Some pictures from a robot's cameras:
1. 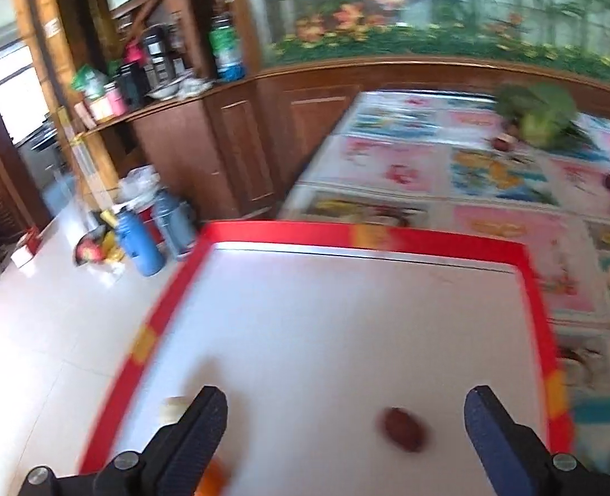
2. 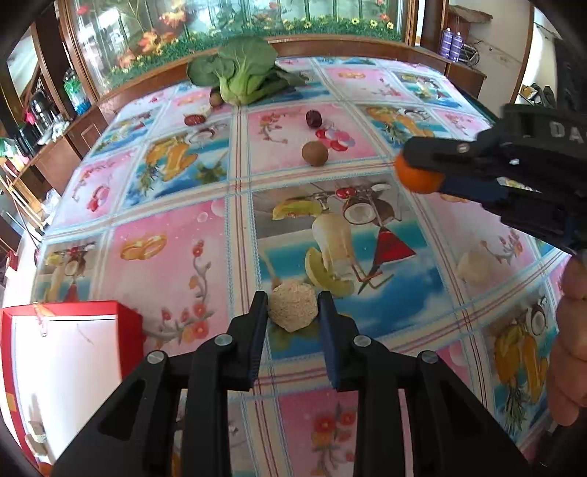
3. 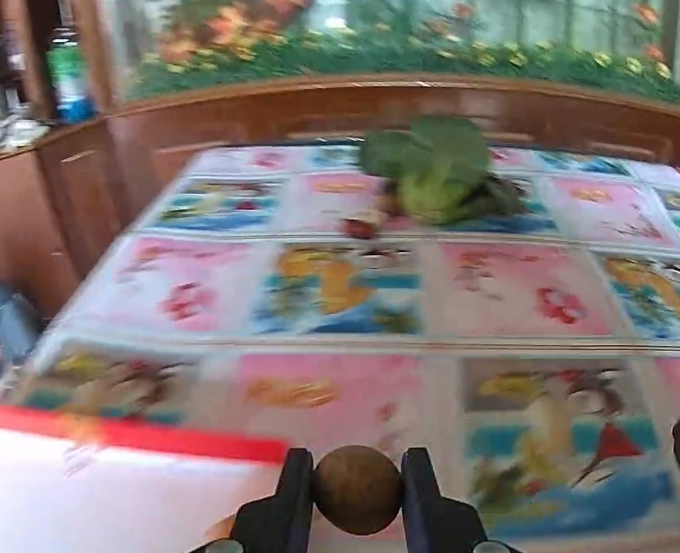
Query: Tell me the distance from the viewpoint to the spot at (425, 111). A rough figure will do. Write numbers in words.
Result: one hundred twenty centimetres
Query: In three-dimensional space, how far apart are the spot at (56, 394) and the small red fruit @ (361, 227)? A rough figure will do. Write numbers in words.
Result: twenty-eight centimetres
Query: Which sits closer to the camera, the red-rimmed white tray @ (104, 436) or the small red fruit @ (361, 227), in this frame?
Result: the red-rimmed white tray
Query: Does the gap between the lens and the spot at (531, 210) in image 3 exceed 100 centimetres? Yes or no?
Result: no
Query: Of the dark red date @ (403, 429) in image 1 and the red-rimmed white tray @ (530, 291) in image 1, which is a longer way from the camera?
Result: the red-rimmed white tray
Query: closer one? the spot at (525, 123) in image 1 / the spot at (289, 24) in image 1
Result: the spot at (525, 123) in image 1
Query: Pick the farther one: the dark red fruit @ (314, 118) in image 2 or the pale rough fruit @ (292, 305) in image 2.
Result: the dark red fruit
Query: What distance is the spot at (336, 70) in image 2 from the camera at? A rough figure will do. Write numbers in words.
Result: thirty-two centimetres
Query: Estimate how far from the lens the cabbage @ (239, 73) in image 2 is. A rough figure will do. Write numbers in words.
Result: twenty-three centimetres
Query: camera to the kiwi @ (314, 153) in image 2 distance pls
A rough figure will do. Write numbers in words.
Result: eighteen centimetres
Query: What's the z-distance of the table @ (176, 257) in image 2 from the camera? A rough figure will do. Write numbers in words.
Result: fifteen centimetres
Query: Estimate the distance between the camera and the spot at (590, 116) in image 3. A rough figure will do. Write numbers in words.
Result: one hundred fifteen centimetres
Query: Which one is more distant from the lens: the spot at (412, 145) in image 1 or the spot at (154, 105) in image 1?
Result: the spot at (154, 105) in image 1
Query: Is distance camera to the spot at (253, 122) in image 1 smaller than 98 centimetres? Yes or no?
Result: no
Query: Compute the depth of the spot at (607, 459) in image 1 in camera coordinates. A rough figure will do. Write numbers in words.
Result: eleven centimetres
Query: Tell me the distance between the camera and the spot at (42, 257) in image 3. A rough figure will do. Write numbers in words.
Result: one hundred thirty-three centimetres
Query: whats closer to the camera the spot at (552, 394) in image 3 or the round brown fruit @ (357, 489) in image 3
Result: the round brown fruit @ (357, 489) in image 3
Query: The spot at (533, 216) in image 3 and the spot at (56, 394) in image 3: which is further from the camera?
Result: the spot at (533, 216) in image 3
